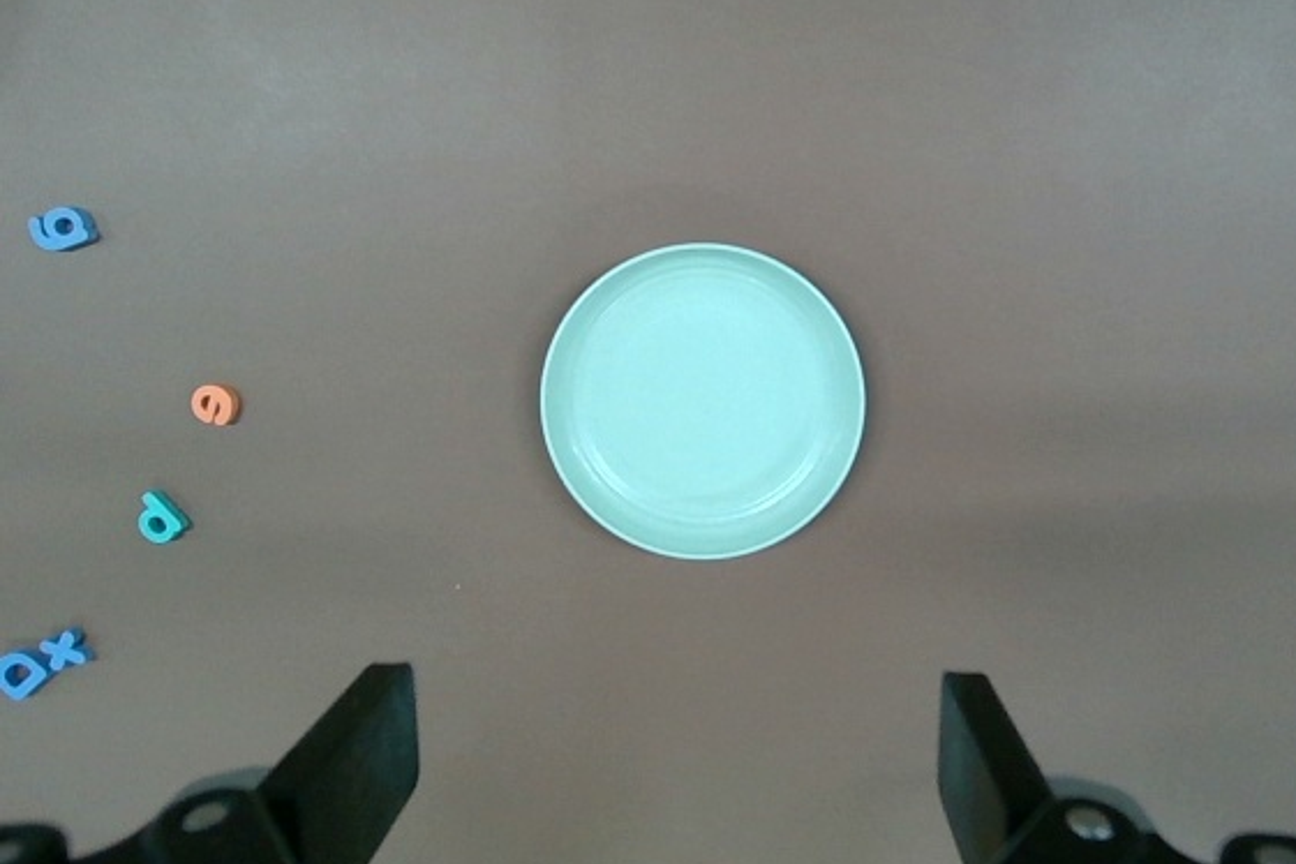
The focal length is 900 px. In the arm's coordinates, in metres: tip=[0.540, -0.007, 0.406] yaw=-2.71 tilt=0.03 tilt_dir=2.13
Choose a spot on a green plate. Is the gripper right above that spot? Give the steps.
Green plate: pixel (701, 393)
Spot straight below the gripper: (719, 366)
Gap right in the image ≈ -0.012 m
Gap up in the image ≈ -0.018 m
Image right, in the arm's axes = (cos(yaw), sin(yaw)) = (cos(-2.71), sin(-2.71)) = (-0.908, -0.418)
Image up, in the arm's axes = (-sin(yaw), cos(yaw)) = (0.418, -0.908)
Move = gap right × image right + gap up × image up = -0.012 × (-0.908, -0.418) + (-0.018) × (0.418, -0.908) = (0.003, 0.021) m
Goal = tip + move = (0.540, -0.007) + (0.003, 0.021) = (0.543, 0.014) m
Distance to move = √(0.003² + 0.021²) = 0.021 m
Lined up (within 0.02 m)? 0.021 ≥ 0.02, so no
